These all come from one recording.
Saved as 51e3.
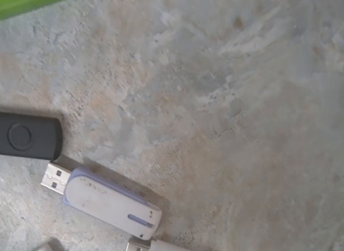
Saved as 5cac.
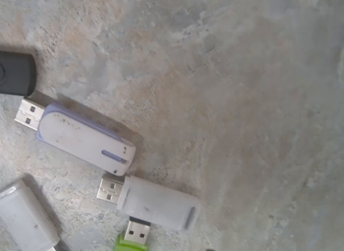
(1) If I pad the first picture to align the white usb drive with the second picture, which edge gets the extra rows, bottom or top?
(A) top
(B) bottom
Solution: B
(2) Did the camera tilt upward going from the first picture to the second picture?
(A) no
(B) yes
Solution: A
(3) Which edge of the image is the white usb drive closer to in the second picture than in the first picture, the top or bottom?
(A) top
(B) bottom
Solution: A
